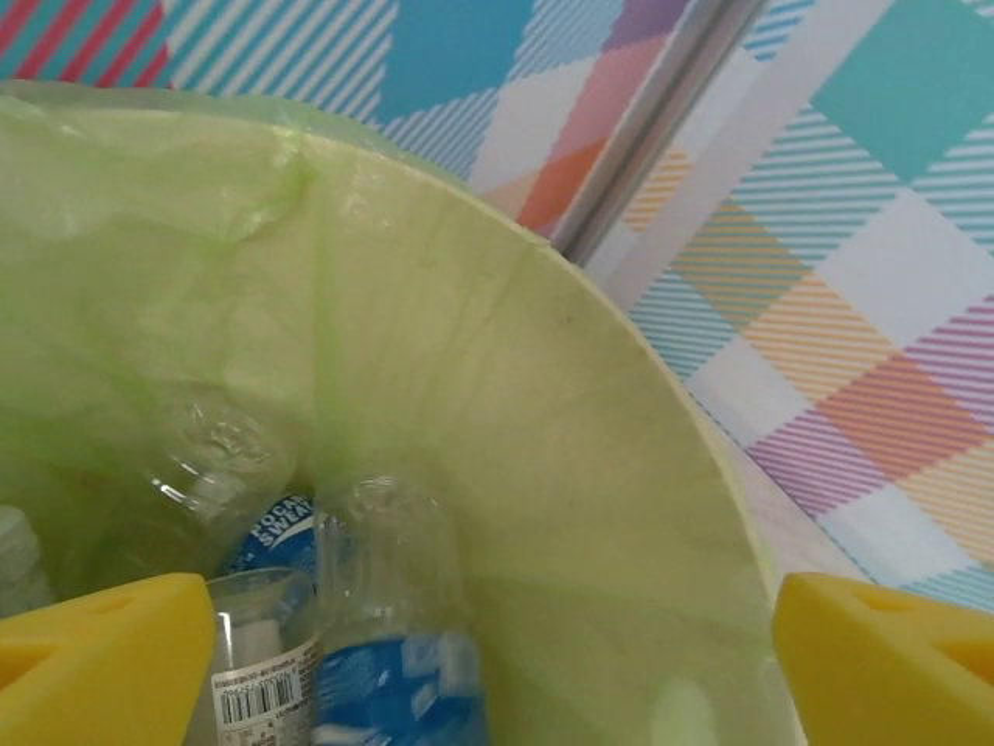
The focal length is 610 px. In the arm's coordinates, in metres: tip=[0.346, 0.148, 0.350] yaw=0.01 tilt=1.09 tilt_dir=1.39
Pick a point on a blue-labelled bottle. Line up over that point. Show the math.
Blue-labelled bottle: pixel (389, 669)
Going straight down, the gripper lands at: (338, 710)
Gap right in the picture ≈ 0.015 m
Gap up in the picture ≈ 0.014 m
Picture right, in the arm's axes = (cos(yaw), sin(yaw)) = (cos(0.01), sin(0.01)) = (1.000, 0.010)
Picture up, in the arm's axes = (-sin(yaw), cos(yaw)) = (-0.010, 1.000)
Move = gap right * picture right + gap up * picture up = 0.015 * (1.000, 0.010) + 0.014 * (-0.010, 1.000) = (0.015, 0.014) m
Target = tip + move = (0.346, 0.148) + (0.015, 0.014) = (0.361, 0.162) m
Length of the move = sqrt(0.015^2 + 0.014^2) = 0.021 m
Lined up before moving (within 0.02 m)? 0.021 >= 0.02, so no
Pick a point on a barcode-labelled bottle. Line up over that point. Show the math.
Barcode-labelled bottle: pixel (257, 676)
Going straight down, the gripper lands at: (338, 710)
Gap right in the picture ≈ -0.030 m
Gap up in the picture ≈ 0.011 m
Picture right, in the arm's axes = (cos(yaw), sin(yaw)) = (cos(0.01), sin(0.01)) = (1.000, 0.010)
Picture up, in the arm's axes = (-sin(yaw), cos(yaw)) = (-0.010, 1.000)
Move = gap right * picture right + gap up * picture up = -0.030 * (1.000, 0.010) + 0.011 * (-0.010, 1.000) = (-0.030, 0.011) m
Target = tip + move = (0.346, 0.148) + (-0.030, 0.011) = (0.316, 0.159) m
Length of the move = sqrt((-0.030)^2 + 0.011^2) = 0.032 m
Lined up before moving (within 0.02 m)? 0.032 >= 0.02, so no
